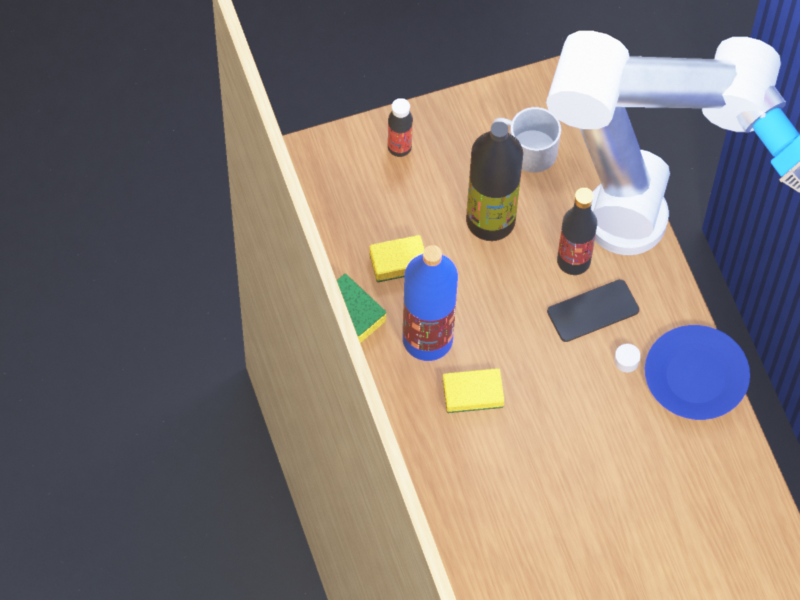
Question: How far away from the viewer does pixel column 144, row 147 sit?
Answer: About 5.60 m.

Question: Please estimate how far the sponge at pixel column 473, row 390 lies from the phone at pixel column 593, row 310.
Answer: About 0.27 m.

Question: Could you check if the mug at pixel column 536, row 137 is closer to the camera than 3 m?
Answer: No.

Question: So how far away from us is pixel column 351, row 75 in this picture?
Answer: About 5.69 m.

